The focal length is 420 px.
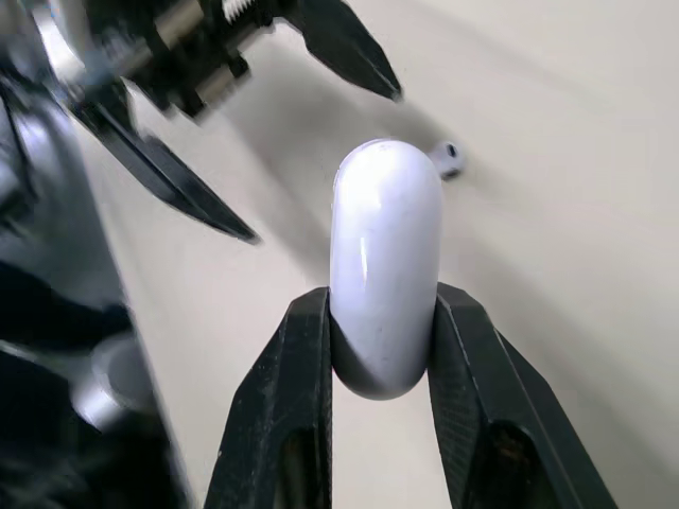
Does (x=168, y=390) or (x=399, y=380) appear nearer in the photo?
(x=399, y=380)

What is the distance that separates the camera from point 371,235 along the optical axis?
74 mm

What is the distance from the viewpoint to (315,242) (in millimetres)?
218

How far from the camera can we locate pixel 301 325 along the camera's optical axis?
0.244 feet

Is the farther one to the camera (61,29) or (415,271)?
(61,29)

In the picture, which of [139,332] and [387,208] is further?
[139,332]

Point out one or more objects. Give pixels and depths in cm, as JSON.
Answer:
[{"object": "earbud case", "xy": [383, 244], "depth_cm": 7.4}]

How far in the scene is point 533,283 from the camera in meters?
0.174

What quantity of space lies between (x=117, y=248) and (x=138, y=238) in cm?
1.8

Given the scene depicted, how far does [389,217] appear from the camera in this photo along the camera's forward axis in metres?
0.074

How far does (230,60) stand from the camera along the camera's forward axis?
7.04 inches

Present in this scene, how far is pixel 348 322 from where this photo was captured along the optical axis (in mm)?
77

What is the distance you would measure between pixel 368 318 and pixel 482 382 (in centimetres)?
2.2

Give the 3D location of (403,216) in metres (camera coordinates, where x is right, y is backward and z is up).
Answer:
(0.011, -0.074, 0.007)

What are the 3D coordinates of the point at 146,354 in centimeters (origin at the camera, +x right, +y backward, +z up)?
(-10.9, -23.4, -5.5)

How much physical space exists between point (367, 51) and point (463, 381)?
5.03 inches

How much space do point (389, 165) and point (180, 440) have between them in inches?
7.60

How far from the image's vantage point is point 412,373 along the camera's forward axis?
0.079 m
